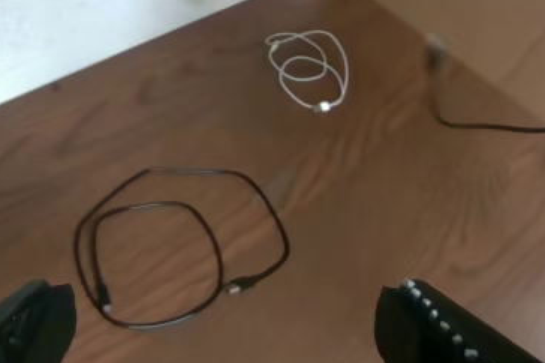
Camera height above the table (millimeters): 521
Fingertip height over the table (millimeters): 428
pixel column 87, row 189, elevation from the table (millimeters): 0
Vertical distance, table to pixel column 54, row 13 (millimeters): 113
